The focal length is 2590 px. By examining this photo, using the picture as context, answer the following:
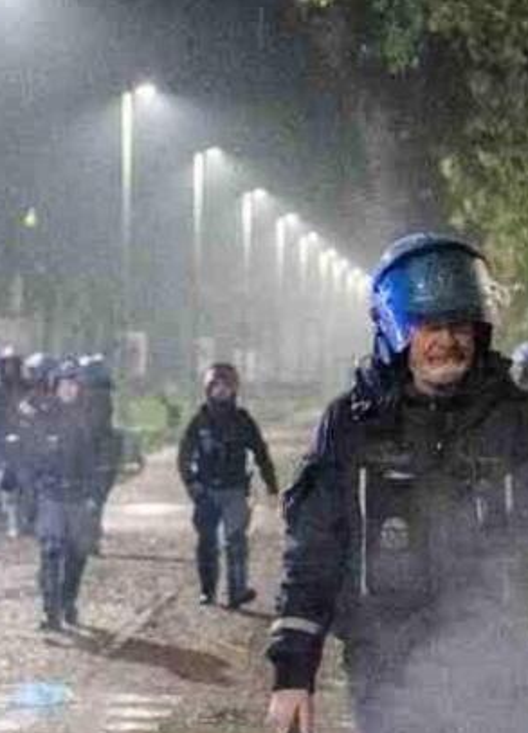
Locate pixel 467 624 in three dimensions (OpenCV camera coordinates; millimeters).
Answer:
(465, 588, 5925)

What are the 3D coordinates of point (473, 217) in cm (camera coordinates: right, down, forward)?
(268, -192, 3335)

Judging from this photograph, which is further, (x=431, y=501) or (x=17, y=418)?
(x=17, y=418)

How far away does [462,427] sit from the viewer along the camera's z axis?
5945 millimetres

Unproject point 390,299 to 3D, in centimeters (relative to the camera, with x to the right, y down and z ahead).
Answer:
(29, -16, 605)

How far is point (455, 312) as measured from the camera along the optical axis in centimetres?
596

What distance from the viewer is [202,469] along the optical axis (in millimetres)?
19268

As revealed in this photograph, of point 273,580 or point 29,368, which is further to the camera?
point 29,368

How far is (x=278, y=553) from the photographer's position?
2563 centimetres

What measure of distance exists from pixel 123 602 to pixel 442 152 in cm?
1876

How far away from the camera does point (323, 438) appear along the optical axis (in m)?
6.04

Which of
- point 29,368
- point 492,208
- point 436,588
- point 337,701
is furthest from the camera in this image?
point 492,208

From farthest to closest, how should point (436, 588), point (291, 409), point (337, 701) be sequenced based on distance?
1. point (291, 409)
2. point (337, 701)
3. point (436, 588)

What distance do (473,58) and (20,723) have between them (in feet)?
58.7

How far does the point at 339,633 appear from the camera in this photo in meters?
6.10

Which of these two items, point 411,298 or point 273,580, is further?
point 273,580

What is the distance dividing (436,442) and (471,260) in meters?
0.45

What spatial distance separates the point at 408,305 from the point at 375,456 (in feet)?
1.17

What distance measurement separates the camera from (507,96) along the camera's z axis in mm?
29694

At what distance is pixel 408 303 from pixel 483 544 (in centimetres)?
58

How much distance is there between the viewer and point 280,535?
28056mm

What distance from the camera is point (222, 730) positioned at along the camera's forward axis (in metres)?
12.5

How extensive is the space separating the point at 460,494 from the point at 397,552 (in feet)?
0.64
